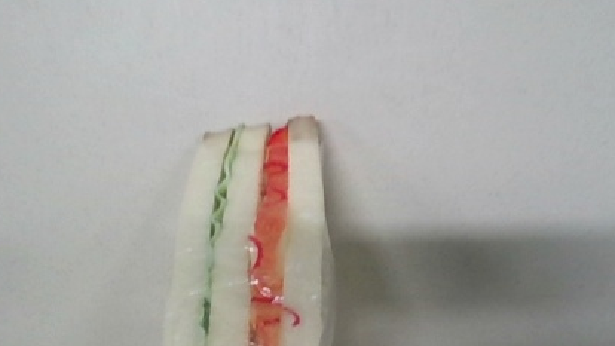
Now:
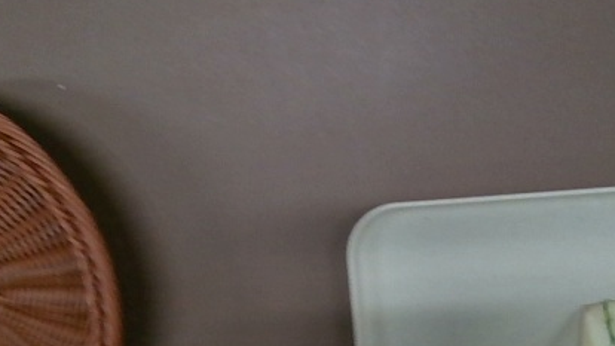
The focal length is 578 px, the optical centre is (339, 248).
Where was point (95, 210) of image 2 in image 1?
out of view
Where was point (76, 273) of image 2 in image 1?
out of view
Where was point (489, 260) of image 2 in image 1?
[47, 55]
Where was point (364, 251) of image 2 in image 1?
out of view
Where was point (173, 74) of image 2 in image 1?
out of view
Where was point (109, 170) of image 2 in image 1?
out of view
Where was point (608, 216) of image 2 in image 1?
out of view
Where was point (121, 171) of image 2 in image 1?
out of view
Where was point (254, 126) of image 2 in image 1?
out of view
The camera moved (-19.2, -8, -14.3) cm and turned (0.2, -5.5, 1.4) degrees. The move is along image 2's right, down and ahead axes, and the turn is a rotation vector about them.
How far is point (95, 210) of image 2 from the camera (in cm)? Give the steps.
Same point in image 1: out of view, so can't triangulate
Depth by eye ≈ 39.8 cm
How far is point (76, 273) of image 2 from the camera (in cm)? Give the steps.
Same point in image 1: out of view, so can't triangulate
Depth by eye ≈ 39.2 cm
